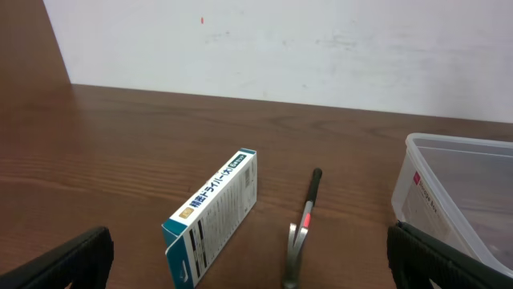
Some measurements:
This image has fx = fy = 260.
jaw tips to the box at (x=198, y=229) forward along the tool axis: 0.097 m
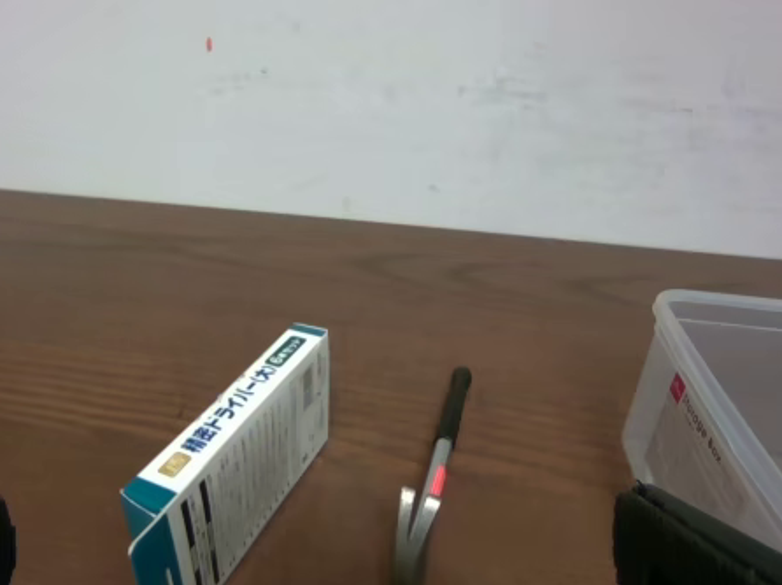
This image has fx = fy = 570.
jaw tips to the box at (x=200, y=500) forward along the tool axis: 0.097 m
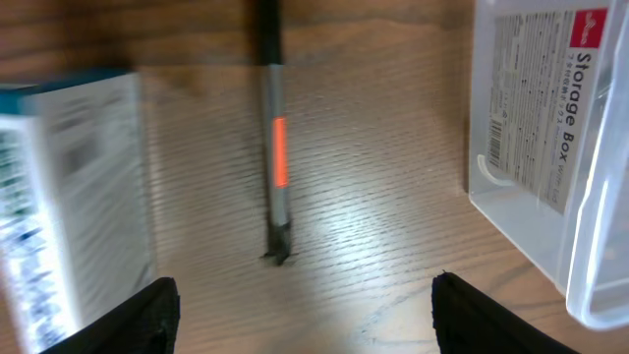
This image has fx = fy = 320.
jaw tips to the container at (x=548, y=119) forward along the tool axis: 0.057 m
